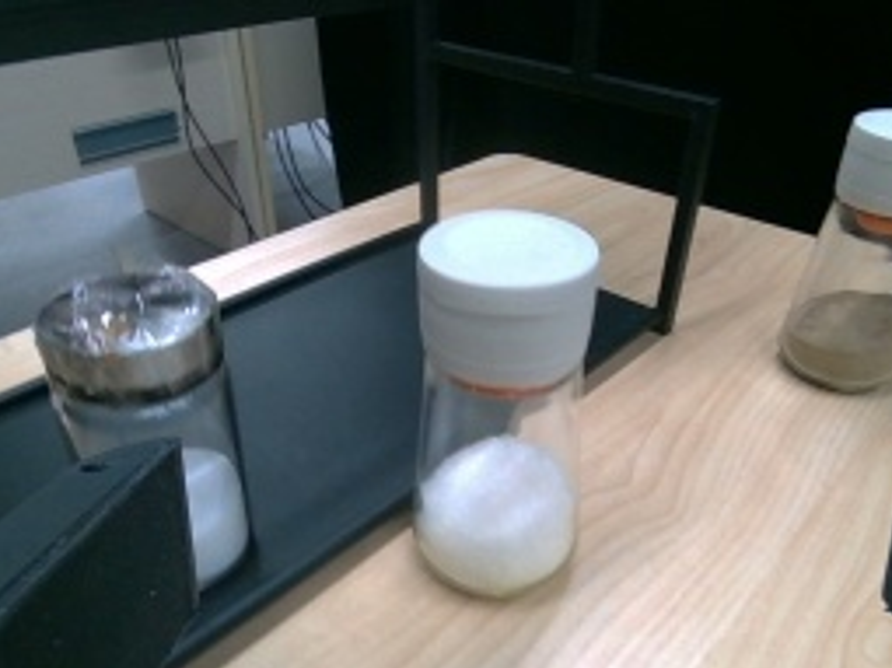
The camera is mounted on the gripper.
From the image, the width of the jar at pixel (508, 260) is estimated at 5 cm.
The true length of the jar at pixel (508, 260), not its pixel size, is 14 cm.
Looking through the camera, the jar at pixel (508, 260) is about 22 cm away.
